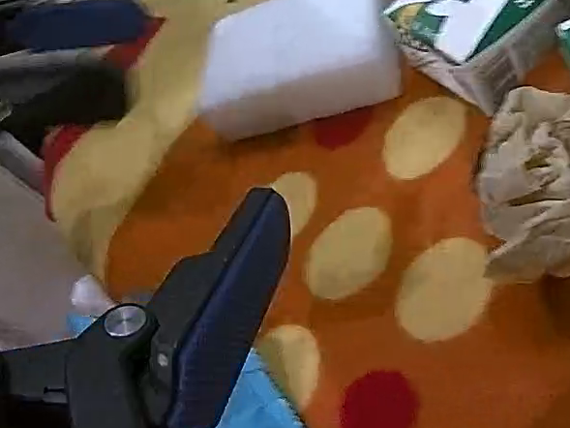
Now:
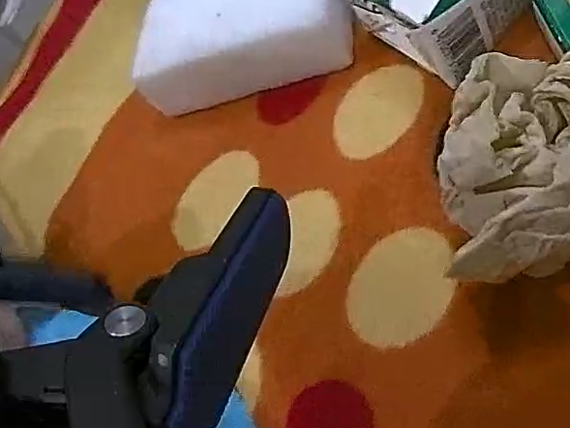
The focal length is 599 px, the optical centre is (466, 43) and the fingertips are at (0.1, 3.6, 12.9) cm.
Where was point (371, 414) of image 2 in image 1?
[415, 400]
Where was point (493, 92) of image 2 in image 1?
[525, 121]
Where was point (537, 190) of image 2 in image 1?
[560, 202]
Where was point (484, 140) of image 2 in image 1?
[516, 161]
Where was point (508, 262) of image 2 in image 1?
[536, 264]
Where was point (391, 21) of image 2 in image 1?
[435, 58]
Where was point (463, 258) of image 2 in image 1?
[496, 260]
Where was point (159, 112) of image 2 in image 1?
[220, 138]
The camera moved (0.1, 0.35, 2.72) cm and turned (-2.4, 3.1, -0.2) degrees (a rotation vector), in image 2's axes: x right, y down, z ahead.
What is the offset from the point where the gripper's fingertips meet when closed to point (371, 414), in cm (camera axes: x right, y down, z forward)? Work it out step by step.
Same point in image 1: (415, 400)
Lens distortion: too large to triangulate
Estimated depth ≈ 13.8 cm
Right of the camera ≈ -2.6 cm
Down from the camera ≈ 10.1 cm
Offset = (right, down, depth) - fingertips = (-2.6, 10.1, 13.8) - (0.1, 3.6, 12.9) = (-2.7, 6.5, 0.9) cm
Is that point where the fingertips would close? no
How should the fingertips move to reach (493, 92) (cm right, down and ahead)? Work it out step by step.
Same point in image 1: (525, 121)
Lens distortion: small
With the camera's turn undone = (525, 121) rotated by (2.4, -3.1, 0.2) degrees = (492, 95)
Parallax in y = 95 - 92 = 3 px, too small to triangulate
Estimated depth ≈ 14.0 cm
Right of the camera = (x - centre x) · depth / focal length = (493 - 466) · 14.0 / 599 = 0.6 cm
Down from the camera = (y - centre y) · depth / focal length = (92 - 43) · 14.0 / 599 = 1.1 cm
Offset = (right, down, depth) - fingertips = (0.6, 1.1, 14.0) - (0.1, 3.6, 12.9) = (0.5, -2.5, 1.1) cm
Is that point where the fingertips would close? no
